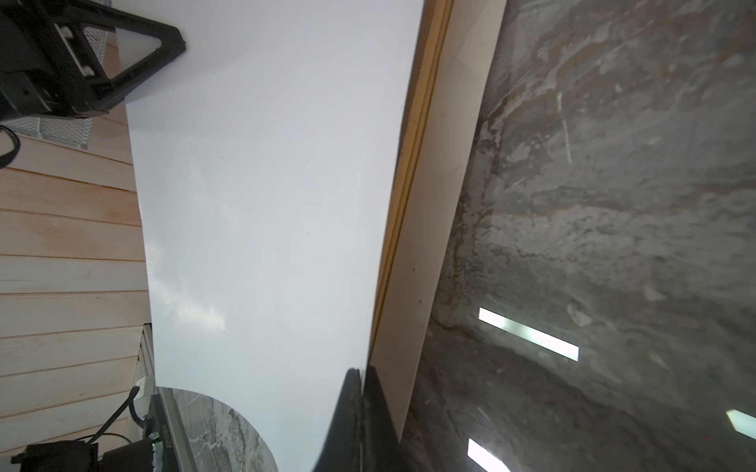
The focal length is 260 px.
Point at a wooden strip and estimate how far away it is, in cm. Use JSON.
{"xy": [90, 235], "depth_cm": 51.4}
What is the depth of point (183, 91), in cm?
20.5
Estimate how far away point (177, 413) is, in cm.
36.0
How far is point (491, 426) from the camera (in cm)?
10.2
